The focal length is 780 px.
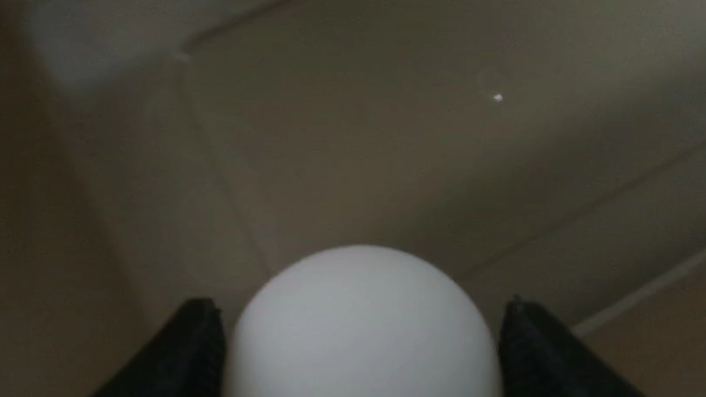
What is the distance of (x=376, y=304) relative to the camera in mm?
106

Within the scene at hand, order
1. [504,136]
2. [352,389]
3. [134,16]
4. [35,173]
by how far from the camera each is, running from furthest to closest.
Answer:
[504,136], [134,16], [35,173], [352,389]

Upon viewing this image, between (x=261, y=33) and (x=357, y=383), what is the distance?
0.433 ft

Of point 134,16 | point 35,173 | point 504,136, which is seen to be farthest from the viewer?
point 504,136

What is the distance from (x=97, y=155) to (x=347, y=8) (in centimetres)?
7.8

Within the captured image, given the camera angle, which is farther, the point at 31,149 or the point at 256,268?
the point at 256,268

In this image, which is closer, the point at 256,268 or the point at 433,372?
the point at 433,372

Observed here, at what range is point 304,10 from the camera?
213mm

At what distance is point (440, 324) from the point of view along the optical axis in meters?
0.106

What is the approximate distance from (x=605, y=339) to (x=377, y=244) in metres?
0.071

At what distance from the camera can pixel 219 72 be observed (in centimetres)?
20.8

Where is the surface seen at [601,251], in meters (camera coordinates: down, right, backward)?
(0.016, 0.073, -0.235)

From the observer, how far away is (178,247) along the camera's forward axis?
0.207m

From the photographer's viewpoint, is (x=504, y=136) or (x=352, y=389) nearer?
(x=352, y=389)

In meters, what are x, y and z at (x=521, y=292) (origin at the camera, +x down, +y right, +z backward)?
(0.027, 0.049, -0.230)

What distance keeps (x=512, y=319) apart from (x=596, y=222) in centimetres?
13.5

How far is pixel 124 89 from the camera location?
0.202m

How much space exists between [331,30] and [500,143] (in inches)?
2.30

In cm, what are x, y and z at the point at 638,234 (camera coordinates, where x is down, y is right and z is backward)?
(1.1, 8.6, -23.8)

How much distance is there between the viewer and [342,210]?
216 millimetres

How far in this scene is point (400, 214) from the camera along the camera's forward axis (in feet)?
0.723

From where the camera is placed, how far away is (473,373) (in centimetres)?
10.5
